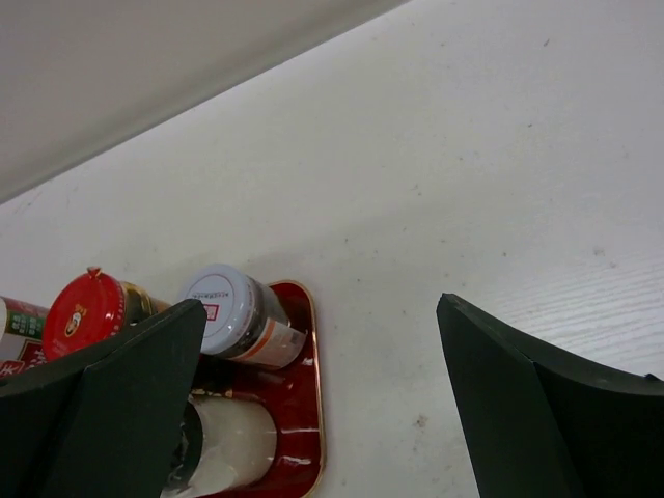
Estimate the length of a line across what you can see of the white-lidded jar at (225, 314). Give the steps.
Real size ≈ 10.4 cm
Edges: (181, 289), (297, 355)
Apparent size = √((297 − 181)² + (355 − 289)²) = 133 px
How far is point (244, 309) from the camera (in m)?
0.264
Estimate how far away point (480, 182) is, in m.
0.338
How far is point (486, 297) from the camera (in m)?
0.301
